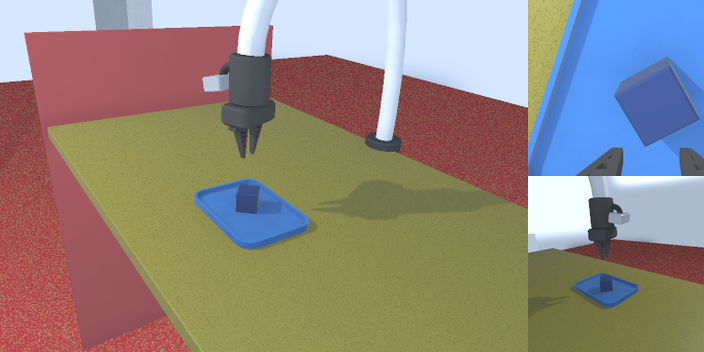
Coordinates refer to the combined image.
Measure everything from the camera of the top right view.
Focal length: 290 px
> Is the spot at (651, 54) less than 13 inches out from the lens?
Yes
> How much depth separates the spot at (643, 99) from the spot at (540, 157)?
About 2.4 inches
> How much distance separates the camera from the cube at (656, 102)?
About 6.8 inches
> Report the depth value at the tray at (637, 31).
About 8.0 inches
